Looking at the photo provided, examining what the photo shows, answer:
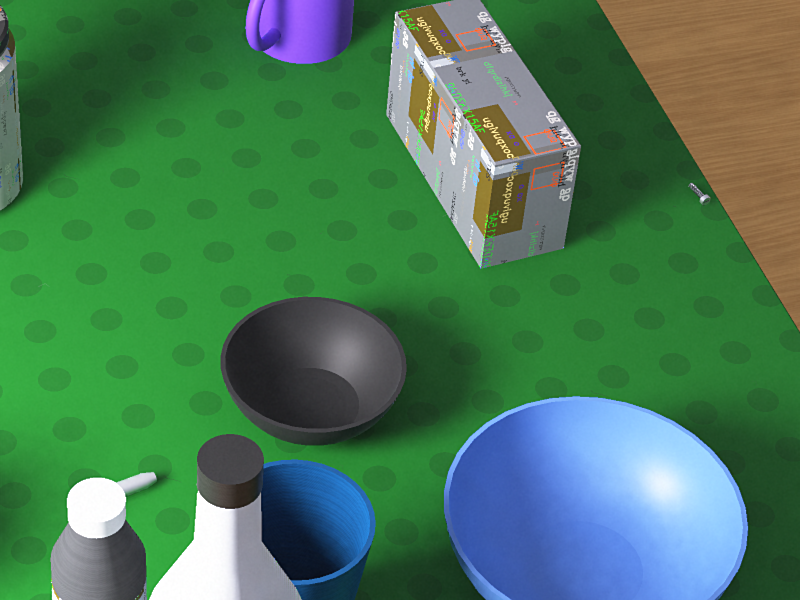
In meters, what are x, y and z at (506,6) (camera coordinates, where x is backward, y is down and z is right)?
(-1.762, -0.228, 0.083)

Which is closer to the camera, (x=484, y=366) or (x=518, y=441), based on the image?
(x=518, y=441)

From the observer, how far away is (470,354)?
4.905ft

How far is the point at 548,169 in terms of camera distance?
1.509 metres

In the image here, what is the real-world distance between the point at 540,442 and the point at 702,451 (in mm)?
100

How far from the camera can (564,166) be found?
151.3 cm

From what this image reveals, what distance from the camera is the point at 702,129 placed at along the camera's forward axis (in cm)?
294.3

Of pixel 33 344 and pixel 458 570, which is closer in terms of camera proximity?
pixel 458 570

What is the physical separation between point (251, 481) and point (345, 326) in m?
0.456

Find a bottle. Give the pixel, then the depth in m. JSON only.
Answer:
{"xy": [98, 547], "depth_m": 1.187}

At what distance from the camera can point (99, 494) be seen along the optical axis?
1185 mm

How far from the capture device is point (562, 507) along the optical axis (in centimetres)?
140.1

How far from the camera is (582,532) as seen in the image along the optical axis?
1.390 metres

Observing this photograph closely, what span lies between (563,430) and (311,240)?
25.7cm

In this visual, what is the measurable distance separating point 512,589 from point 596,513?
83 mm

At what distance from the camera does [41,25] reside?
1.704m

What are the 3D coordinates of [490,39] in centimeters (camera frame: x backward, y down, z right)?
(-157.7, -18.1, 6.3)

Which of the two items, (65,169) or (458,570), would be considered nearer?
(458,570)
